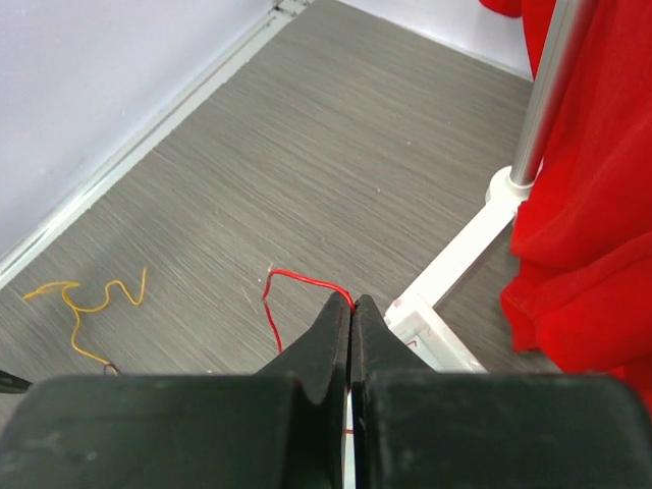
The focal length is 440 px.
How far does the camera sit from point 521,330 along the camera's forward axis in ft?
1.086

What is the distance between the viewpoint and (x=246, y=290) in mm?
467

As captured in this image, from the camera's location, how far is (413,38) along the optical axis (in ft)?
1.923

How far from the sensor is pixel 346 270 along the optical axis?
1.491 feet

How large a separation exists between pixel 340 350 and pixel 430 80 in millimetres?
523

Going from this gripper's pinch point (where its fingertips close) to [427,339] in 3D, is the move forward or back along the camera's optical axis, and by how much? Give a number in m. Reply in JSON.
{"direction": "forward", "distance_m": 0.225}

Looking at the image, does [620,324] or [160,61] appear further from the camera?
[160,61]

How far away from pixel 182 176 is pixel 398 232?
27.6 cm

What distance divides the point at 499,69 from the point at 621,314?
0.440m

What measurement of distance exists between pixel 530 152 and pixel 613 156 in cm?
19.0

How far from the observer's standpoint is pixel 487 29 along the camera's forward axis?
519mm

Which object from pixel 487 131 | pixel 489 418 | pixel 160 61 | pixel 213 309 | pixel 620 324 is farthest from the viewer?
pixel 160 61

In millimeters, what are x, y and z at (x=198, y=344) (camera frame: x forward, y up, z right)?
(450, -101, -127)

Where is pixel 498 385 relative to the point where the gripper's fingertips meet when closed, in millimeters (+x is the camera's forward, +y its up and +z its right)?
(-116, 9, 5)

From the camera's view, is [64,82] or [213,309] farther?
[64,82]

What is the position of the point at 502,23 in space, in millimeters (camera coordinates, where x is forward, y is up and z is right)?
(500, 257, 206)

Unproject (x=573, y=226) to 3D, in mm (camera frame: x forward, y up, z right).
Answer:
(232, 10, 136)

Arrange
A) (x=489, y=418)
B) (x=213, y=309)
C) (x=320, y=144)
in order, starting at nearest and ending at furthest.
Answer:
(x=489, y=418)
(x=213, y=309)
(x=320, y=144)

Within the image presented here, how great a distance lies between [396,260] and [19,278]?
43.3 cm

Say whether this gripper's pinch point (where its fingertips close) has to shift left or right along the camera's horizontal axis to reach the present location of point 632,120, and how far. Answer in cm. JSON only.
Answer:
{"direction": "right", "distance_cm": 12.5}

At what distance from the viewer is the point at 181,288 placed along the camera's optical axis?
48.3 centimetres

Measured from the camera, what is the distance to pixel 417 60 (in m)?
0.565

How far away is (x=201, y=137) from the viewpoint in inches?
22.66

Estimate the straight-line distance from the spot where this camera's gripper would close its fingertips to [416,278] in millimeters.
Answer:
298

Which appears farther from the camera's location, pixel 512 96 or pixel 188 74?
pixel 188 74

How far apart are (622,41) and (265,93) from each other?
1.510 ft

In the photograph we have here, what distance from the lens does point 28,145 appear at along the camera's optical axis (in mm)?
562
